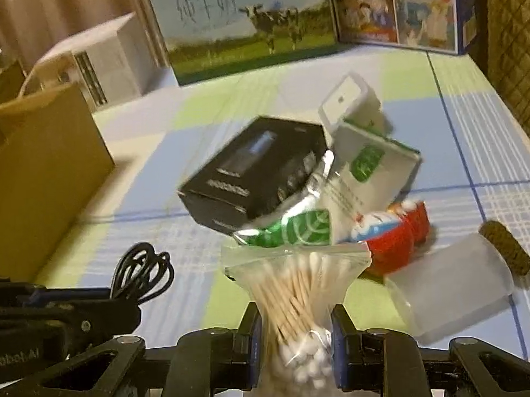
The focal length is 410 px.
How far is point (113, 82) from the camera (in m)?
0.631
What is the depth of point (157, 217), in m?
0.400
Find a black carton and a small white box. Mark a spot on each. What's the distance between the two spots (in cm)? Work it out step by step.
Black carton: pixel (273, 156), depth ≈ 35.7 cm
Small white box: pixel (111, 60), depth ≈ 60.4 cm
Offset across the image ≈ 36.1 cm
Depth offset = 60.4 − 35.7 = 24.7 cm
Straight-line distance = √(offset across the image² + depth offset²) = √(36.1² + 24.7²) = 43.7 cm
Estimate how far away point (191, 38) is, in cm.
59.3
